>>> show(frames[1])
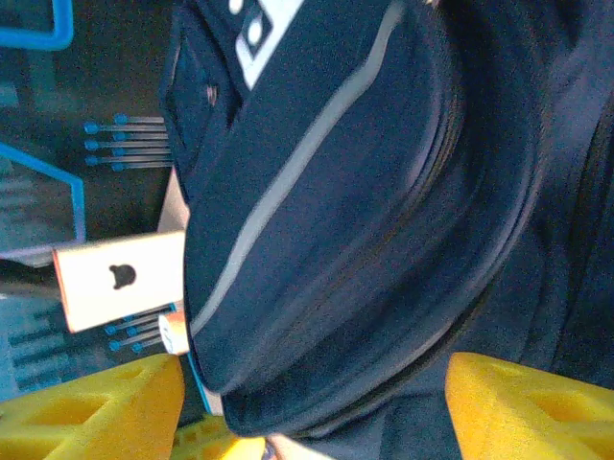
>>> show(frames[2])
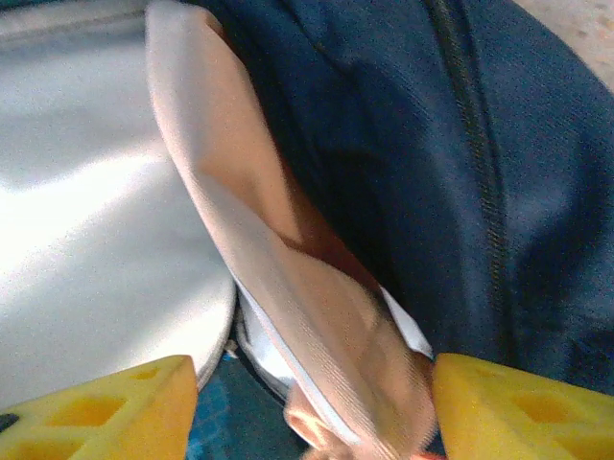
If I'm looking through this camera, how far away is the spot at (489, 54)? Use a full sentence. Along the camera's viewing axis, the spot at (489, 54) is 102 mm out.
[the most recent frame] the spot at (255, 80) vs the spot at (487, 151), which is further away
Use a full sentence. Out of the spot at (255, 80) and the spot at (487, 151), the one further from the camera is the spot at (255, 80).
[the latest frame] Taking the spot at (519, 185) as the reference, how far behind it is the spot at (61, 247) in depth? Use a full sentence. The depth of the spot at (61, 247) minus the depth of the spot at (519, 185) comes out to 95 mm.
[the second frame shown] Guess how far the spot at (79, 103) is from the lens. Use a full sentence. The estimated depth of the spot at (79, 103) from the camera is 171 mm.
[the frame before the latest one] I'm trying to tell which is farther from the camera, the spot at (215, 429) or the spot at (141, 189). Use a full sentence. Looking at the spot at (215, 429) and the spot at (141, 189), the one further back is the spot at (141, 189).
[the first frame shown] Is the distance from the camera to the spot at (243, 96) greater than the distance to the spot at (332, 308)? Yep.
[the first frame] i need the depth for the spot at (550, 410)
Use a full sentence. The estimated depth of the spot at (550, 410) from the camera is 71 mm.
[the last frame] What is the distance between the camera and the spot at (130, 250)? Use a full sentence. Relative to the camera, the spot at (130, 250) sits at a depth of 225 mm.
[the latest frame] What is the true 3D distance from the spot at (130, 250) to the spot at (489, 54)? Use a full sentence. Between the spot at (130, 250) and the spot at (489, 54), the distance is 208 mm.
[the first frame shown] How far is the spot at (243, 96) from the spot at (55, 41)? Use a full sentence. The straight-line distance between the spot at (243, 96) and the spot at (55, 41) is 322 mm.
